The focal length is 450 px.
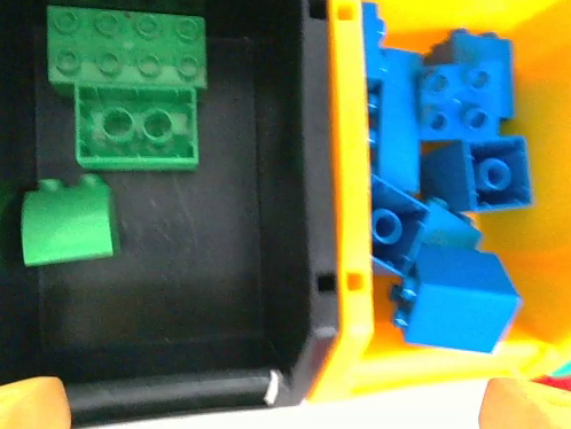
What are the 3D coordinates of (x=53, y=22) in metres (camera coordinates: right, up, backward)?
(-0.093, 0.077, -0.179)

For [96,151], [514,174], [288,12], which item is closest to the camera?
[288,12]

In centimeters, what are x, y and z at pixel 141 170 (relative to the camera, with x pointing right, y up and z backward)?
(-6.6, 2.0, -20.4)

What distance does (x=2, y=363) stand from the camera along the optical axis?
0.487ft

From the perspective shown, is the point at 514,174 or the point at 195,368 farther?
the point at 514,174

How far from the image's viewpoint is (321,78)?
14.8cm

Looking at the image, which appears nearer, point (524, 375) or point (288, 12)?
point (288, 12)

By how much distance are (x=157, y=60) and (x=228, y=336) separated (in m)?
0.125

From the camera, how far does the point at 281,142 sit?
0.173 meters

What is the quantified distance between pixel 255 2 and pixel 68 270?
0.457 ft

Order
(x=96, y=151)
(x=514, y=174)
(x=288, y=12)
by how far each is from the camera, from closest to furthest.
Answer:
(x=288, y=12) → (x=96, y=151) → (x=514, y=174)

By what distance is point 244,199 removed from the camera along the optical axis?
0.704 feet

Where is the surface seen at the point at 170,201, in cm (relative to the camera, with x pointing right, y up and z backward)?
(-5.3, 0.6, -20.6)

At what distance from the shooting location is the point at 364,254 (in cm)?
14.5

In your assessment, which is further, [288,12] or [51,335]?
[51,335]

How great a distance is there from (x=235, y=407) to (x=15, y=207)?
0.115 metres

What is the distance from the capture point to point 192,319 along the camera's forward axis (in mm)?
204

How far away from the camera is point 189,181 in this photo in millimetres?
209

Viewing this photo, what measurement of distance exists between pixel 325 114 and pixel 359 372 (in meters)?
0.102

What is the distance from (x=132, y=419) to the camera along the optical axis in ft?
0.547

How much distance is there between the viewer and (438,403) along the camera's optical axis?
23.7 cm

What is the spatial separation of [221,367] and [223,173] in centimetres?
8.9

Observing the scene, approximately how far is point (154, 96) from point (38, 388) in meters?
0.137
